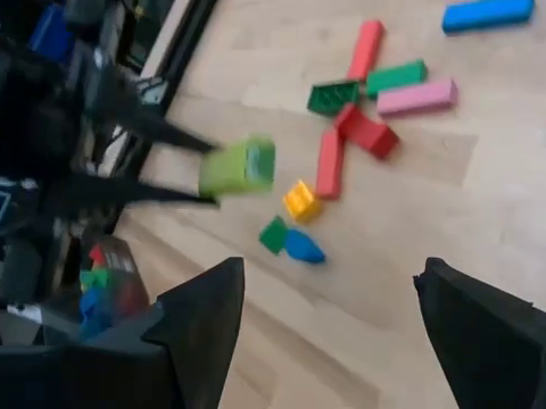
The front-to-back separation from the spot at pixel <117, 203> back to the spot at pixel <305, 143> is 24 centimetres.
distance from the spot at pixel <59, 218> to the spot at pixel <117, 203> is roughly 3 centimetres
The depth of the spot at pixel <59, 218> is 20 centimetres.
The spot at pixel <452, 160> is at a depth of 32 centimetres.
The depth of the spot at pixel <120, 333> is 6 centimetres.
Of the spot at pixel <48, 286> and the spot at pixel <361, 133>, the lower depth value goes to the spot at pixel <48, 286>.
Measured in 3D, the distance from the spot at pixel <48, 286> to the spot at pixel <305, 143> is 31 centimetres.
